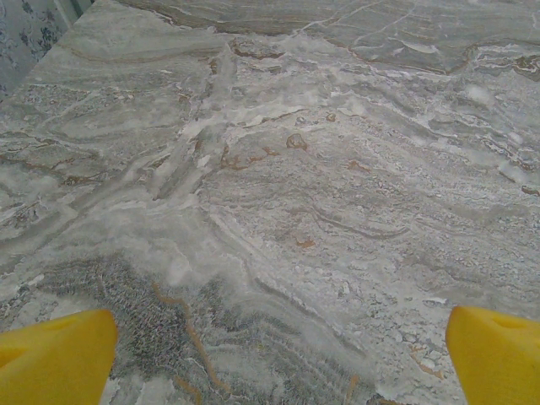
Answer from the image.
depth of pixel (46,106) relative to pixel (116,239), how much more
(in millimeters) Just the number.
73

Length of the straight line joining pixel (458,289) and pixel (488,302) in millimeters? Just the number.
13

Distance from camera: which is greater, pixel (488,302) or pixel (203,180)?
pixel (203,180)

From the camera, how far is pixel (458,289) in millimeters? Just the number.
154

How far into the scene is pixel (434,285), counting from the camera in millimeters? Just the number.
156

Report the depth value at pixel (505,332). (in millimeters) Just the number.
72

If you stretched a string from pixel (116,239) straight to pixel (505,332), how long would it be in millimeters? Just the number.
175

How far off is pixel (434,285) from pixel (203,180) in millimeters? Just the number.
138

